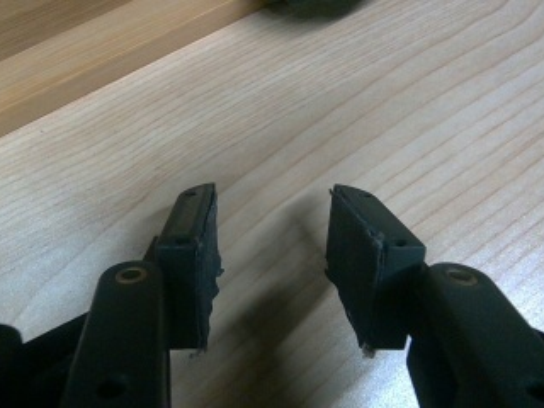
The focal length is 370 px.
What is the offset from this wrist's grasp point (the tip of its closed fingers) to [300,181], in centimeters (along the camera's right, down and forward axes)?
(0.9, -1.5, 0.8)

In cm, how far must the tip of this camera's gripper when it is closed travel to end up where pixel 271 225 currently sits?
0.2

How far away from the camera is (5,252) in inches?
4.23

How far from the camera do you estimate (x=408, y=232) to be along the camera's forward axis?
0.075 m

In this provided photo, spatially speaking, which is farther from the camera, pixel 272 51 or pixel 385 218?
pixel 272 51

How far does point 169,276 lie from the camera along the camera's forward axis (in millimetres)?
71

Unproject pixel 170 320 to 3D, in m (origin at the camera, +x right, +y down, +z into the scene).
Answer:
(-0.020, 0.023, 0.072)

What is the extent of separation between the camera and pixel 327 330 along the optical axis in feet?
0.350

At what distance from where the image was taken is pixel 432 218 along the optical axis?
12.0 centimetres

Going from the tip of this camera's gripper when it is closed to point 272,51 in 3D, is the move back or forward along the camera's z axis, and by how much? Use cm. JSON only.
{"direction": "forward", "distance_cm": 2.5}

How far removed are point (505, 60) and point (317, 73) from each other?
0.230 ft

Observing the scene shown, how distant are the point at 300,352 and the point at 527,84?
4.88 inches

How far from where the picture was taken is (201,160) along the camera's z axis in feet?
0.400

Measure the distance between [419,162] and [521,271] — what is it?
4.4cm

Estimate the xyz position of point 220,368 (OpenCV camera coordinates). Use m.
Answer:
(-0.015, 0.046, 0.101)

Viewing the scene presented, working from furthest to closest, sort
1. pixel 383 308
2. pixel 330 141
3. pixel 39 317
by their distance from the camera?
pixel 330 141 > pixel 39 317 > pixel 383 308

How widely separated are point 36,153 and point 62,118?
0.051ft

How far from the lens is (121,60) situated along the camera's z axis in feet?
0.411

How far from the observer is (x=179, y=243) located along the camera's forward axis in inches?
2.78

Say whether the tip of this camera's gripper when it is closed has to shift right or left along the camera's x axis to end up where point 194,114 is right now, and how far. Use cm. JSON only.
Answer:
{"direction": "left", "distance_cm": 2.7}

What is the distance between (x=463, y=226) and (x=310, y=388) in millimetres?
68

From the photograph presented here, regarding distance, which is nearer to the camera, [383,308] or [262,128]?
[383,308]

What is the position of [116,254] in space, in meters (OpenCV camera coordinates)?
(-0.048, 0.015, 0.110)

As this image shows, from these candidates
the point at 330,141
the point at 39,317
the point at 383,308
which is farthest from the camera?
the point at 330,141

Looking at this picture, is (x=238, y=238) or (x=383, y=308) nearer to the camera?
(x=383, y=308)

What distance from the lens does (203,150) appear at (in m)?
0.123
